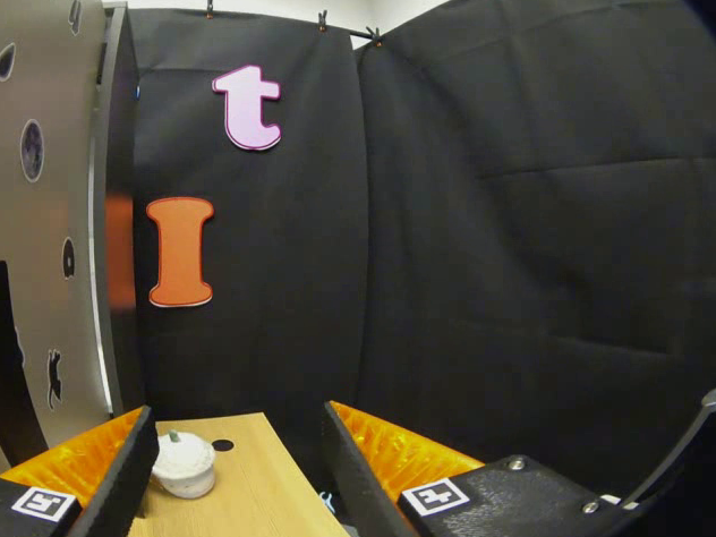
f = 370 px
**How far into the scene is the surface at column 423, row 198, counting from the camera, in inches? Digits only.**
32.3

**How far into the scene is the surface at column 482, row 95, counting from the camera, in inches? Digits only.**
25.9

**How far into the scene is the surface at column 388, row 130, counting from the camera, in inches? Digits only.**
34.3

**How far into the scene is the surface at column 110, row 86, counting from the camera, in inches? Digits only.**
10.5

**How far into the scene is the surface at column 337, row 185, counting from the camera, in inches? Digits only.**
33.3

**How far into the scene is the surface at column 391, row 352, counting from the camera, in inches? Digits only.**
36.0

